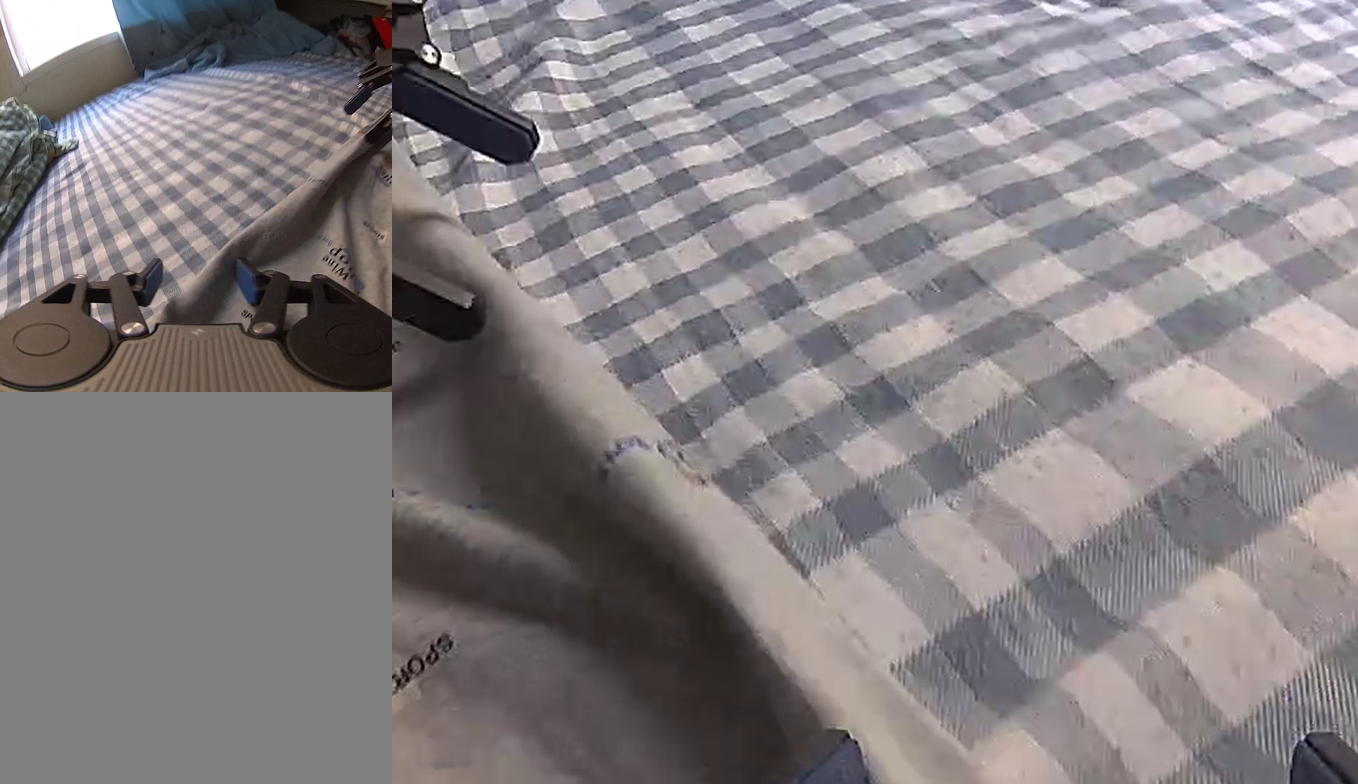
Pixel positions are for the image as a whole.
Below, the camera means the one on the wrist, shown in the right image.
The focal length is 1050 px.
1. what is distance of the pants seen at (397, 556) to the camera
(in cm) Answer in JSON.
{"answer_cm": 23.1}
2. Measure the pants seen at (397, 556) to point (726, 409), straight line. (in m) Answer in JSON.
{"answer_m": 0.097}
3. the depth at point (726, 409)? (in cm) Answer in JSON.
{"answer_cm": 28.6}
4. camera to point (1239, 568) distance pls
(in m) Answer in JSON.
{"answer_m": 0.229}
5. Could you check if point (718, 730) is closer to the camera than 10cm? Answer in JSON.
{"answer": false}
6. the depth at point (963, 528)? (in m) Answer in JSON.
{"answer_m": 0.246}
